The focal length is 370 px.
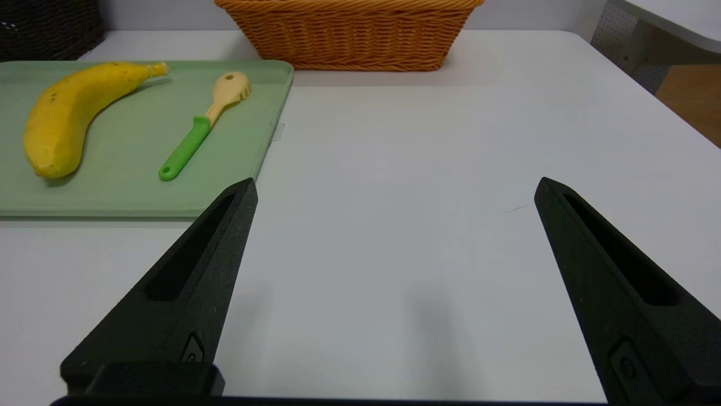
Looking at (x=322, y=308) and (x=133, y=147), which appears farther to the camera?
(x=133, y=147)

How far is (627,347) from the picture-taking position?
7.3 cm

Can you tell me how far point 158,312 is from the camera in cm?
6.9

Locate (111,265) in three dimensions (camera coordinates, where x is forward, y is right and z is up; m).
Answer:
(0.233, -0.162, -0.039)

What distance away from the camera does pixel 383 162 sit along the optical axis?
31.2 cm

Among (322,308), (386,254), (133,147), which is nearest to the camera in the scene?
(322,308)

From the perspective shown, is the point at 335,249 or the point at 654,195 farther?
the point at 654,195

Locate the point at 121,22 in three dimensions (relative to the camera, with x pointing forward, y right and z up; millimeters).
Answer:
(585, -391, 296)

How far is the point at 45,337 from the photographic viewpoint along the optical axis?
0.198m

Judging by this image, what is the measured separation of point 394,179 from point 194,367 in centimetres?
24.7

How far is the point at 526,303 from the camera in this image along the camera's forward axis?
211 millimetres

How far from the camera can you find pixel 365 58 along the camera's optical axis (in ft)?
1.426

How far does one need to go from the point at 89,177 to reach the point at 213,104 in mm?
128

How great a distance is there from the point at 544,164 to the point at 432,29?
197mm

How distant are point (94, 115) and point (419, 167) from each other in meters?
0.327

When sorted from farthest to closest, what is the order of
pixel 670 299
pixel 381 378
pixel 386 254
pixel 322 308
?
pixel 386 254 > pixel 322 308 > pixel 381 378 > pixel 670 299

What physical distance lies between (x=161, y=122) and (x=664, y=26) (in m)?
0.748

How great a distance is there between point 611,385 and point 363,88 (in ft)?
1.255

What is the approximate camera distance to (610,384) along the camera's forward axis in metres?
0.079

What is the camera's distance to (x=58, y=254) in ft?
0.788

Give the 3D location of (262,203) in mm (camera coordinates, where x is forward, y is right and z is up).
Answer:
(276, -76, 1)

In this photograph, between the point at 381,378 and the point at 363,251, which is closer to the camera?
the point at 381,378

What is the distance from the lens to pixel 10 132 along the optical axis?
34.6 cm
